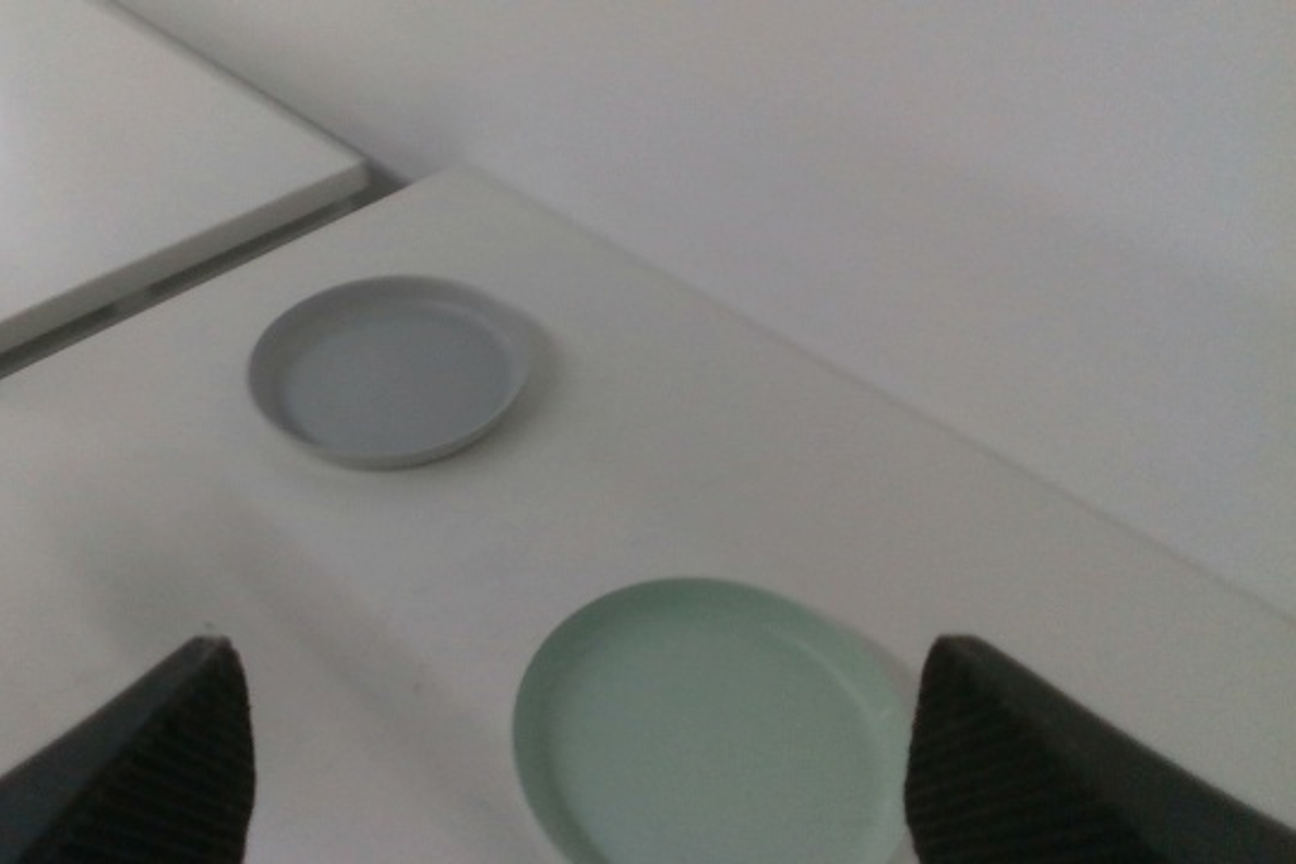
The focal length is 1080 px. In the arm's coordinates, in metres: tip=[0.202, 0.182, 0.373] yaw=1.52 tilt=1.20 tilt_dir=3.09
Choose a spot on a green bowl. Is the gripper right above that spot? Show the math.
Green bowl: pixel (723, 718)
Spot straight below the gripper: below the picture
Error right in the picture ≈ 0.085 m
Error up in the picture ≈ 0.239 m
Picture right, in the arm's axes = (cos(yaw), sin(yaw)) = (cos(1.52), sin(1.52)) = (0.051, 0.999)
Picture up, in the arm's axes = (-sin(yaw), cos(yaw)) = (-0.999, 0.051)
Move = error right × picture right + error up × picture up = 0.085 × (0.051, 0.999) + 0.239 × (-0.999, 0.051) = (-0.234, 0.097) m
Goal = tip + move = (0.202, 0.182) + (-0.234, 0.097) = (-0.032, 0.279) m
Distance to move = √((-0.234)² + 0.097²) = 0.253 m
Lined up (within 0.02 m)? 0.253 ≥ 0.02, so no
